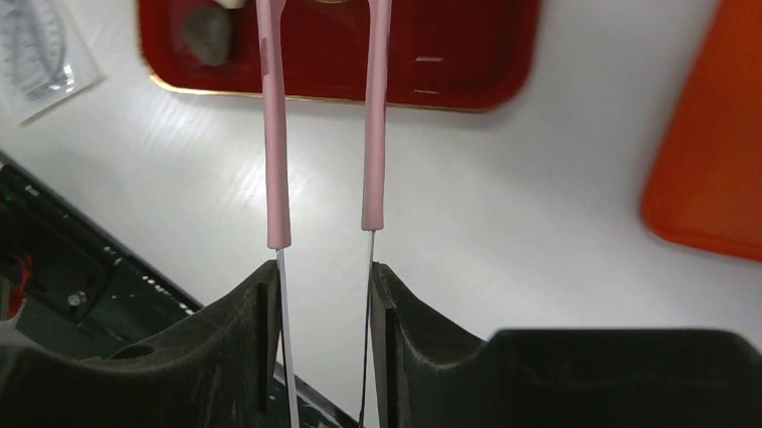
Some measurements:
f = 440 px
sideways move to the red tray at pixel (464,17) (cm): right 7.7
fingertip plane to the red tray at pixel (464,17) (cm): 17.3
